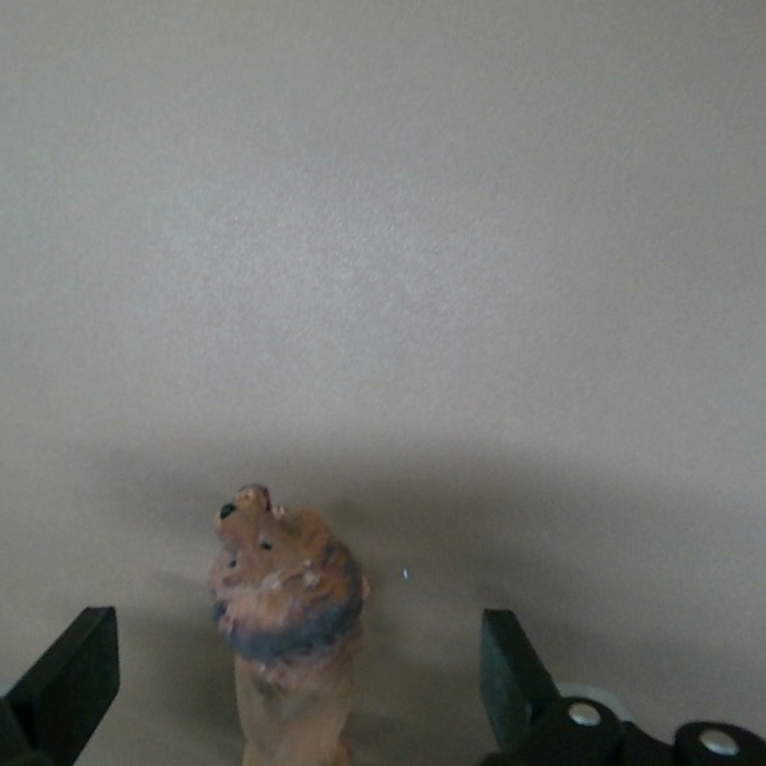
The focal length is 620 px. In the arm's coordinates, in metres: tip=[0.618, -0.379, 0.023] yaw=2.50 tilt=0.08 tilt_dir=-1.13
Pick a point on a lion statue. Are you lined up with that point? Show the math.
Lion statue: pixel (284, 615)
Going straight down, the gripper lands at: (301, 623)
Gap right in the picture ≈ 0.001 m
Gap up in the picture ≈ 0.015 m
Picture right, in the arm's axes = (cos(yaw), sin(yaw)) = (cos(2.50), sin(2.50)) = (-0.801, 0.598)
Picture up, in the arm's axes = (-sin(yaw), cos(yaw)) = (-0.598, -0.801)
Move = gap right × picture right + gap up × picture up = 0.001 × (-0.801, 0.598) + 0.015 × (-0.598, -0.801) = (-0.010, -0.011) m
Goal = tip + move = (0.618, -0.379) + (-0.010, -0.011) = (0.608, -0.390) m
Distance to move = √((-0.010)² + (-0.011)²) = 0.015 m
Lined up (within 0.02 m)? 0.015 < 0.02, so yes
